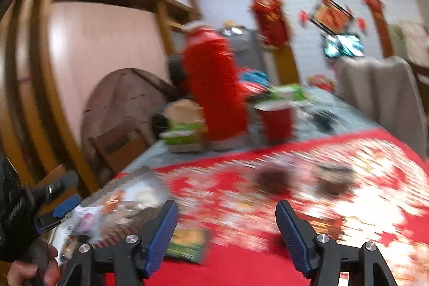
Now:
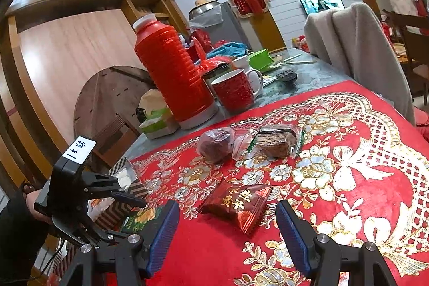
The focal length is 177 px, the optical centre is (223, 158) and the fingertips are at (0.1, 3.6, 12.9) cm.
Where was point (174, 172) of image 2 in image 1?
[214, 193]
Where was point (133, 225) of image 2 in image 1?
[174, 247]
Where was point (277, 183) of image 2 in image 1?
[341, 216]
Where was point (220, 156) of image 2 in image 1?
[277, 186]
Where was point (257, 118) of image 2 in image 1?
[302, 152]
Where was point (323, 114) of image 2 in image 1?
[366, 157]
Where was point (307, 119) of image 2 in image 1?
[353, 160]
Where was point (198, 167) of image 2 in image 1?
[246, 193]
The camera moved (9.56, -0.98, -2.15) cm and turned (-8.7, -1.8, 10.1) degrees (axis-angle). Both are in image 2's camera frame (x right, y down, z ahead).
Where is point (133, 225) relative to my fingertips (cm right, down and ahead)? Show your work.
Same point in image 1: (174, 247)
Lens distortion: too large to triangulate
Estimated depth ≈ 23.5 cm
Right of the camera ≈ -14.1 cm
Down from the camera ≈ 10.5 cm
From the fingertips = (right, down, depth) - fingertips = (-14.1, 10.5, 23.5) - (0.1, 3.6, 12.9) = (-14.2, 6.9, 10.6) cm
Would the fingertips close on that exact spot? no
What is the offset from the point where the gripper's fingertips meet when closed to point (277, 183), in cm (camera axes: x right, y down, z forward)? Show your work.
Same point in image 1: (341, 216)
Lens distortion: too large to triangulate
Estimated depth ≈ 19.4 cm
Right of the camera ≈ 6.1 cm
Down from the camera ≈ 2.9 cm
From the fingertips = (right, down, depth) - fingertips = (6.1, 2.9, 19.4) - (0.1, 3.6, 12.9) = (6.0, -0.7, 6.5) cm
Would the fingertips close on that exact spot? no
